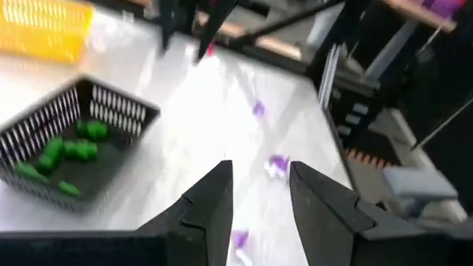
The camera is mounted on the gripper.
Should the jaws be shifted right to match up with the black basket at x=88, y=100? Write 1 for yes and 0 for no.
0
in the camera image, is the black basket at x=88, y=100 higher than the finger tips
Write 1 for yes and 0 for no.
1.
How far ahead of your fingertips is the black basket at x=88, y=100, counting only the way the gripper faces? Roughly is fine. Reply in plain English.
Along where the gripper points, the separation between its tips and the black basket at x=88, y=100 is 256 millimeters.
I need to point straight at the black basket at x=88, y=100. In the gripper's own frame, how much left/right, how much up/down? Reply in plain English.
The alignment correction needed for the black basket at x=88, y=100 in gripper coordinates is 206 millimeters left and 40 millimeters down.
